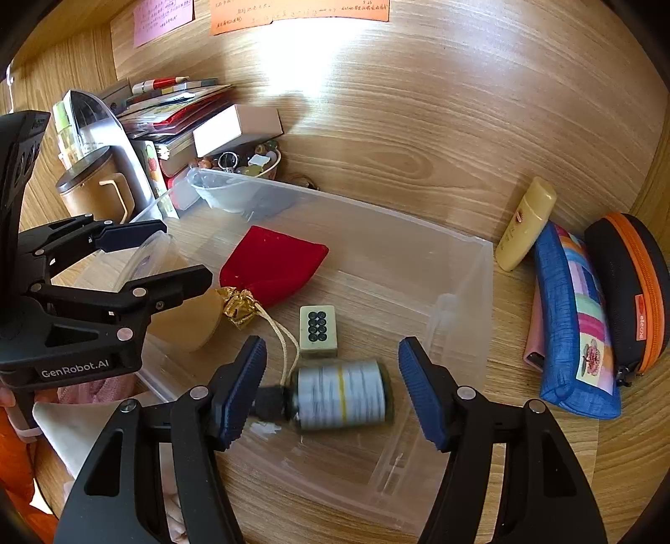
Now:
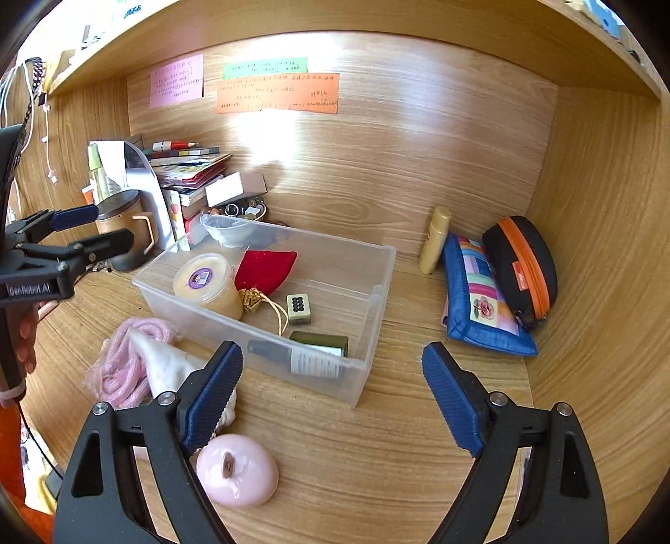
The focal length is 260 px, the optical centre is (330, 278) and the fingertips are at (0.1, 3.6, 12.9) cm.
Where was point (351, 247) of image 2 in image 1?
[411, 229]
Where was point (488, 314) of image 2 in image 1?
[594, 369]
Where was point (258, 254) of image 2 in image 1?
[268, 235]
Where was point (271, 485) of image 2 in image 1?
out of view
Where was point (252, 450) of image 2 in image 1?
out of view
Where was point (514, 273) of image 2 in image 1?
[635, 312]
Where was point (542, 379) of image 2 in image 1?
[615, 448]
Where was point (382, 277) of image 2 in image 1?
[457, 283]
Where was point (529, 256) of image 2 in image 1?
[655, 289]
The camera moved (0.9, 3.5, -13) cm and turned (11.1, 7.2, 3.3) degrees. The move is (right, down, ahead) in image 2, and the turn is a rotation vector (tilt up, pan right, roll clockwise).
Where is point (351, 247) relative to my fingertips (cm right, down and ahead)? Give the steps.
In image 1: (411, 229)
Lens distortion: small
Corrected for the turn = (411, 229) rotated by (-11.1, -7.2, -3.3) degrees = (374, 277)
Parallax in y = 277 - 247 = 30 px
Pixels from centre = 277 - 278 = -1 px
Depth = (focal length * move down - pixels from centre * move ahead) / parallax = (260 * 3.5 - (-1) * (-13)) / 30 = (910 - 13) / 30 = 897 / 30 = 29.9 cm
Right of the camera = (x - centre x) * depth / focal length = (351 - 330) * 29.9 / 260 = 2.4 cm
Down from the camera = (y - centre y) * depth / focal length = (247 - 278) * 29.9 / 260 = -3.6 cm
From the fingertips = (right, down, depth) - fingertips = (2.4, -3.6, 29.9) - (0.1, 3.6, 12.9) = (2.3, -7.2, 17.0) cm
Is that point where the fingertips would close? no
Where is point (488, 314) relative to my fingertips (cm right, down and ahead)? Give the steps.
In image 1: (594, 369)
Lens distortion: too large to triangulate
Estimated depth ≈ 24.2 cm
Right of the camera ≈ 17.1 cm
Down from the camera ≈ 3.9 cm
From the fingertips = (right, down, depth) - fingertips = (17.1, 3.9, 24.2) - (0.1, 3.6, 12.9) = (17.0, 0.3, 11.3) cm
Is that point where the fingertips would close? no
